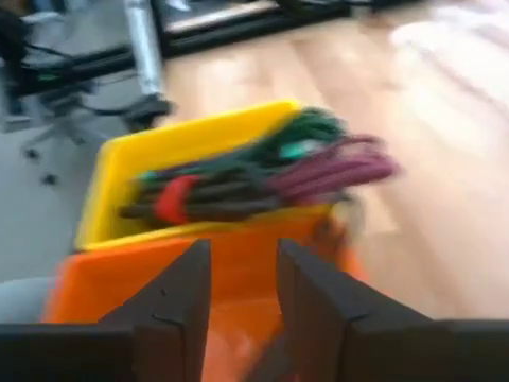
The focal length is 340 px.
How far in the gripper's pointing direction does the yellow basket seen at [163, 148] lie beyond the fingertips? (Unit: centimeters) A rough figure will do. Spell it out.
Seventeen centimetres.
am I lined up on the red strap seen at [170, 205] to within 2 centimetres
No.
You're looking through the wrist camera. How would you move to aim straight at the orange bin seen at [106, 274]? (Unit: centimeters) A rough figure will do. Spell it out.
Left seven centimetres, down six centimetres.
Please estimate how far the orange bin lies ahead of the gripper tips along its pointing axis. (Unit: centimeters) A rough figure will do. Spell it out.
Seven centimetres.
